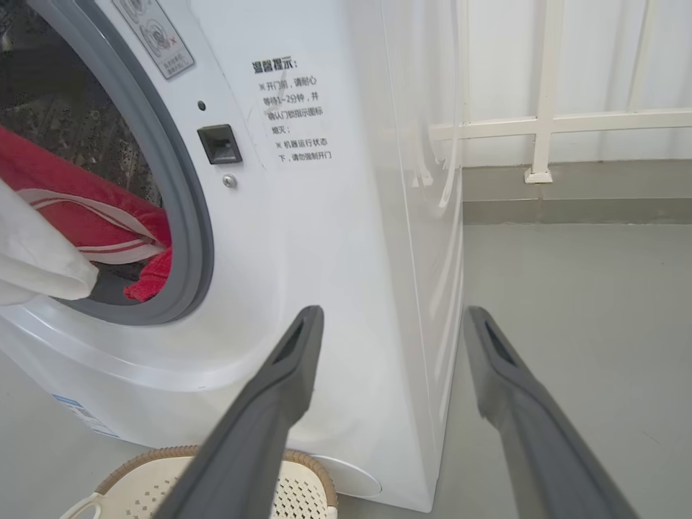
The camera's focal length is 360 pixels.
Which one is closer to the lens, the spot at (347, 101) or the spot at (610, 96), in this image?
spot at (347, 101)
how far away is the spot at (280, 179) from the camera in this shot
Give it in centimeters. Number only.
18.8
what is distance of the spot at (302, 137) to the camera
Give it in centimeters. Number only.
17.0
